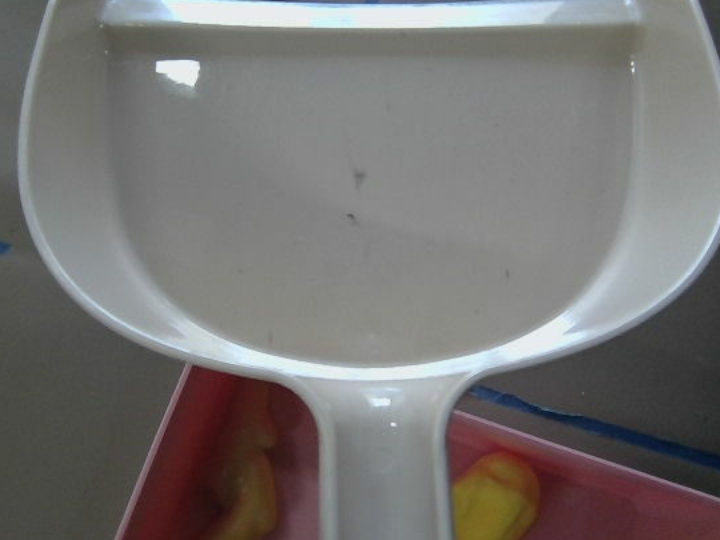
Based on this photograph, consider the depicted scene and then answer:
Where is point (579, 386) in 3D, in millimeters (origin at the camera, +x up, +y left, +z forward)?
(-84, -159, 455)

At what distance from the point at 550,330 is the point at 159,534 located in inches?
12.07

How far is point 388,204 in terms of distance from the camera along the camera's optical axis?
0.724 ft

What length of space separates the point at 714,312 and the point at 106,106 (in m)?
0.443

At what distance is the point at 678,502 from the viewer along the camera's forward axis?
0.361 meters

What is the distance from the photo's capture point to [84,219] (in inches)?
8.10

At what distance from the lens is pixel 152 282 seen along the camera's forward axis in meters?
0.211

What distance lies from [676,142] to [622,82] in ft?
0.110

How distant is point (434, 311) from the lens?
20.8 centimetres

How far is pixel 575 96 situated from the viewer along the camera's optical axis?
234 millimetres

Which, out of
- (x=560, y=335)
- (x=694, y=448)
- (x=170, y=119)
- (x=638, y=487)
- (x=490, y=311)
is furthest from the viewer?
(x=694, y=448)

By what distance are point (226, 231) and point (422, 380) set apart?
10.2 cm

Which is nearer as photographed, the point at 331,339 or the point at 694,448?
the point at 331,339

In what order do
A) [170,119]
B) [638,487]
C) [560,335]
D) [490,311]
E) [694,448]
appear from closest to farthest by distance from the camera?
[560,335], [490,311], [170,119], [638,487], [694,448]

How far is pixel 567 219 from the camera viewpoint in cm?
22.0

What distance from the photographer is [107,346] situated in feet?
1.486

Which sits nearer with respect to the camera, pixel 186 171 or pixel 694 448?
pixel 186 171

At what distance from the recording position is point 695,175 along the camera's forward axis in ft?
0.676

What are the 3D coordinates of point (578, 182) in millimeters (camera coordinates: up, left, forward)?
(31, -78, 224)

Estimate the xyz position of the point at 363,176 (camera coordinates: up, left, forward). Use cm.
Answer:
(3.4, -0.1, 22.4)

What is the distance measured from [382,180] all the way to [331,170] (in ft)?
0.062

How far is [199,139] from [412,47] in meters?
0.088

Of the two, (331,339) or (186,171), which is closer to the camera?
(331,339)
